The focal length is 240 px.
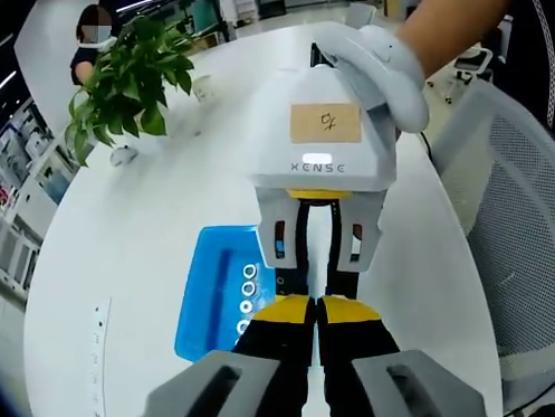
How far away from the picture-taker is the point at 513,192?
0.625 ft

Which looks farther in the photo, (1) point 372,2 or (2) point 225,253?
(1) point 372,2

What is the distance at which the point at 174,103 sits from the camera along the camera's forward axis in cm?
76.3

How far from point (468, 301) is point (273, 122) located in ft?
0.934

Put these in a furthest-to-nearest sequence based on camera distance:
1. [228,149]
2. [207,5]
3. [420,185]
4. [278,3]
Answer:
[278,3]
[207,5]
[228,149]
[420,185]

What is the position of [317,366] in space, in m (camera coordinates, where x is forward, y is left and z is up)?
(0.212, -0.036, -0.172)

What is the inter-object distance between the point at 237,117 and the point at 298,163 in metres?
0.524

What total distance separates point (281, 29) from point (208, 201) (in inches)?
54.40

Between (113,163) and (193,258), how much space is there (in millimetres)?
575

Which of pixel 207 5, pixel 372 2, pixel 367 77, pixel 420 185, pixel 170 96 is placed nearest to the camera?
pixel 367 77

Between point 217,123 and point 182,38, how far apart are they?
246 mm

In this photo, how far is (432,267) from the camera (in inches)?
9.19

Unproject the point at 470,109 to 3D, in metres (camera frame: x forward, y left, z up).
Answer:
(0.233, -0.276, 0.142)

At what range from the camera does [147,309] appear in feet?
0.997

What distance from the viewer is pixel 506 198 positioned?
203mm

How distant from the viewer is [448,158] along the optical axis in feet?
0.998

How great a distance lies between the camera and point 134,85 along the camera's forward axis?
33.6cm

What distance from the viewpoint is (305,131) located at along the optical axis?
0.264 ft

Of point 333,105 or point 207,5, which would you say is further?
point 207,5

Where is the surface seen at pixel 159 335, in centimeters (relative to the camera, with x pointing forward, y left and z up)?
(27.5, 17.7, -18.4)

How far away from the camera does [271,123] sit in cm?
8.4

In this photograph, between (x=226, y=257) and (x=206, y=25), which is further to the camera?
(x=206, y=25)

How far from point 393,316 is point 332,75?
24.6cm
